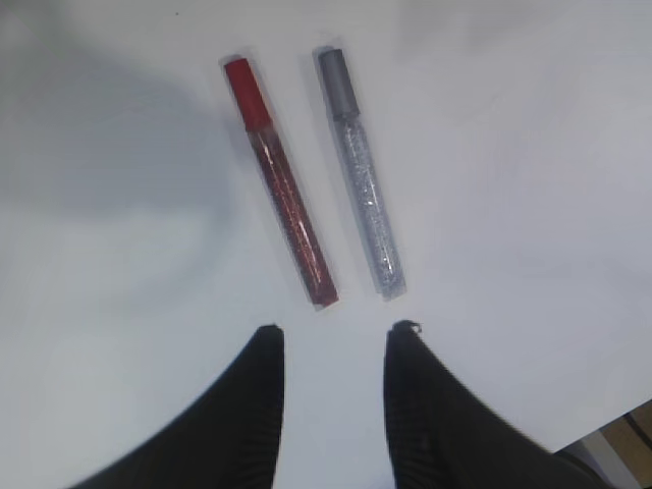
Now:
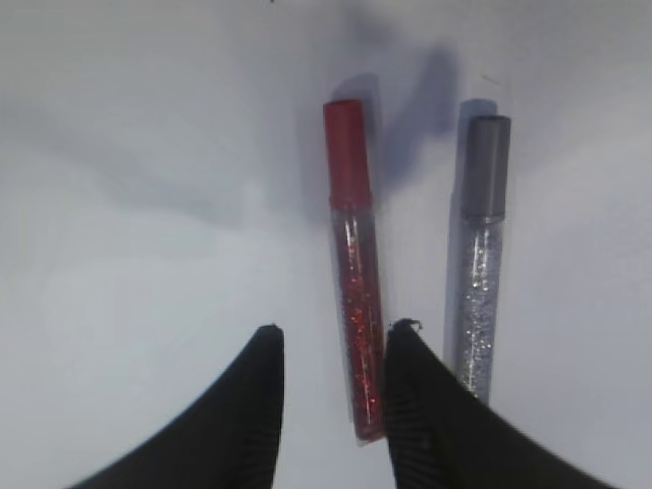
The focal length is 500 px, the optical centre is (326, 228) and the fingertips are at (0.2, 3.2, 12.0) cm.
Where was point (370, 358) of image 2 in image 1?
[302, 230]
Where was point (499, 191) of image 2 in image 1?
[350, 95]
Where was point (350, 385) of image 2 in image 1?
[297, 261]
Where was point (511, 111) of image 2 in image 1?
[341, 44]
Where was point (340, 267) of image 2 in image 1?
[265, 173]
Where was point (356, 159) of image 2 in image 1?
[252, 93]
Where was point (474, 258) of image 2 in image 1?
[350, 144]
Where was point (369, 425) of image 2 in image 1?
[317, 287]
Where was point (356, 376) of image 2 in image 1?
[298, 251]
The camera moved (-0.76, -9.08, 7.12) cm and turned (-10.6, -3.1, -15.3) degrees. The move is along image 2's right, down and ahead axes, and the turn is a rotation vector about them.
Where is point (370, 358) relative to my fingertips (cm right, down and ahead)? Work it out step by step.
In image 1: (302, 230)
Lens distortion: small
Corrected for the turn = (302, 230) rotated by (10.6, 3.1, 15.3) degrees = (341, 135)
Disparity in y = 135 - 358 = -223 px
Pixels from centre = 135 - 228 = -93 px
Depth = (focal length * move down - pixels from centre * move ahead) / disparity = (500 * (-9.08) - (-93) * 7.12) / (-223) = (-4540 - (-662.16)) / (-223) = -3877.84 / (-223) = 17.4 cm
Right of the camera = (x - centre x) * depth / focal length = (370 - 326) * 17.4 / 500 = 1.5 cm
Down from the camera = (y - centre y) * depth / focal length = (358 - 228) * 17.4 / 500 = 4.5 cm
Offset = (right, down, depth) - fingertips = (1.5, 4.5, 17.4) - (0.2, 3.2, 12.0) = (1.3, 1.3, 5.4) cm
Would closing now pinch that exact spot? no
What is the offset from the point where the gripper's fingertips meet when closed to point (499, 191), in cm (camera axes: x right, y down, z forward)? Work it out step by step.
In image 1: (350, 95)
Lens distortion: small
Corrected for the turn = (350, 95) rotated by (10.6, 3.1, 15.3) degrees = (429, 6)
Disparity in y = 6 - 191 = -185 px
Pixels from centre = 6 - 228 = -222 px
Depth = (focal length * move down - pixels from centre * move ahead) / disparity = (500 * (-9.08) - (-222) * 7.12) / (-185) = (-4540 - (-1580.64)) / (-185) = -2959.36 / (-185) = 16.0 cm
Right of the camera = (x - centre x) * depth / focal length = (499 - 326) * 16.0 / 500 = 5.5 cm
Down from the camera = (y - centre y) * depth / focal length = (191 - 228) * 16.0 / 500 = -1.2 cm
Offset = (right, down, depth) - fingertips = (5.5, -1.2, 16.0) - (0.2, 3.2, 12.0) = (5.3, -4.4, 4.0) cm
Would closing now pinch that exact spot? no
